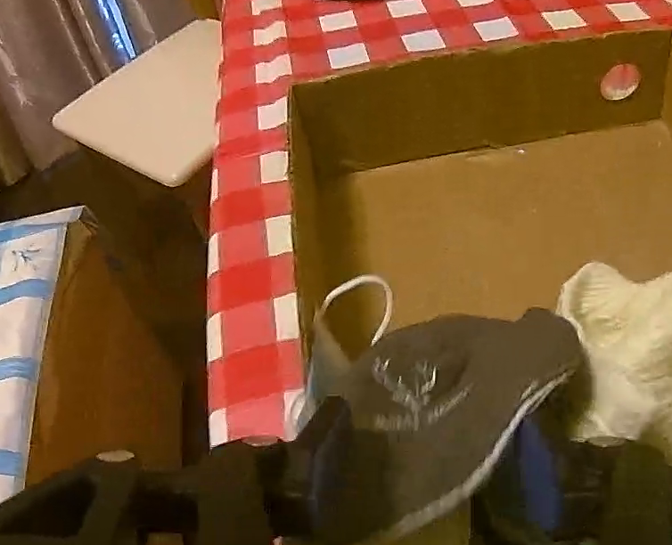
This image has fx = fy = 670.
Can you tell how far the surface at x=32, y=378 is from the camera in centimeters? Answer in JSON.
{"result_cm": 67.4}
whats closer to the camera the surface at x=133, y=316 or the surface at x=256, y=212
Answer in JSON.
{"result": "surface at x=256, y=212"}
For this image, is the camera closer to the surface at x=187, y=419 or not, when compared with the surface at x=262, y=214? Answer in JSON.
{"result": false}
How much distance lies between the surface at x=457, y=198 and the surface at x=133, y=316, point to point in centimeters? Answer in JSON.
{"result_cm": 76.5}
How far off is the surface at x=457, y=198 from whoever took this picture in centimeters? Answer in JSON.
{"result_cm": 33.2}
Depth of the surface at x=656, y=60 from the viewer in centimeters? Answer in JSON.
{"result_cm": 31.5}
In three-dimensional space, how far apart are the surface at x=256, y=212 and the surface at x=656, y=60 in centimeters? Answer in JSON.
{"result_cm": 23.1}
